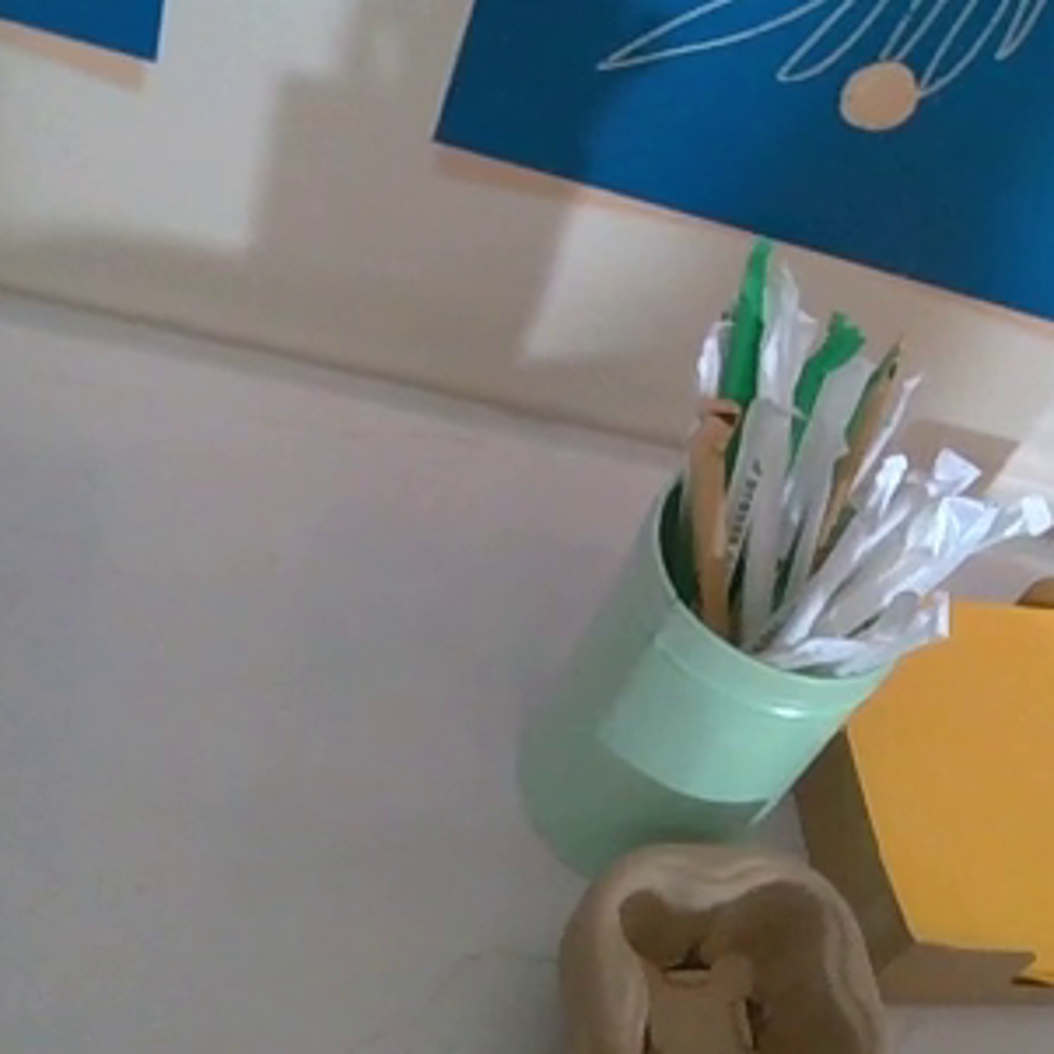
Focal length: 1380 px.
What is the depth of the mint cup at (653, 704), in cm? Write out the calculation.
True size ~ 9.9 cm
Endpoints: (578, 640), (772, 807)
Size in the image = sqrt((772 - 578)**2 + (807 - 640)**2) = 256 px
Depth = focal length * true size / size in the image = 1380 * 9.9 / 256 = 53.4 cm
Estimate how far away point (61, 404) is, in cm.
62.7
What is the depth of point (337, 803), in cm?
54.7
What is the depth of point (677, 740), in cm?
49.8
